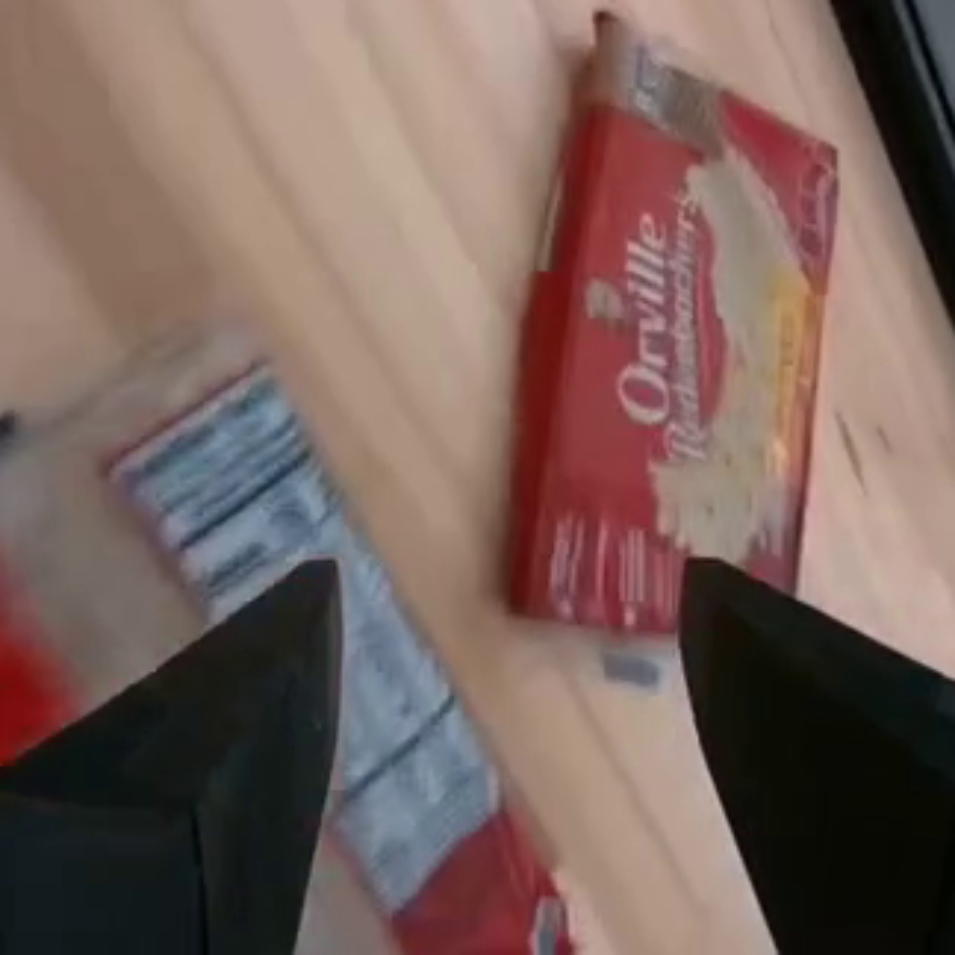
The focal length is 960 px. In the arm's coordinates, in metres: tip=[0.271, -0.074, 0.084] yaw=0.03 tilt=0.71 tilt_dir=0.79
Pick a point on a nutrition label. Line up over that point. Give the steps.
Nutrition label: pixel (225, 484)
Going straight down, the gripper lands at: (247, 570)
Error right in the picture ≈ -0.005 m
Error up in the picture ≈ 0.016 m
Picture right, in the arm's axes = (cos(yaw), sin(yaw)) = (cos(0.03), sin(0.03)) = (1.000, 0.030)
Picture up, in the arm's axes = (-sin(yaw), cos(yaw)) = (-0.030, 1.000)
Move = error right * picture right + error up * picture up = -0.005 * (1.000, 0.030) + 0.016 * (-0.030, 1.000) = (-0.005, 0.016) m
New position = tip + move = (0.271, -0.074) + (-0.005, 0.016) = (0.266, -0.058) m
Length of the move = sqrt((-0.005)^2 + 0.016^2) = 0.017 m
Lined up already (within 0.02 m)? 0.017 < 0.02, so yes
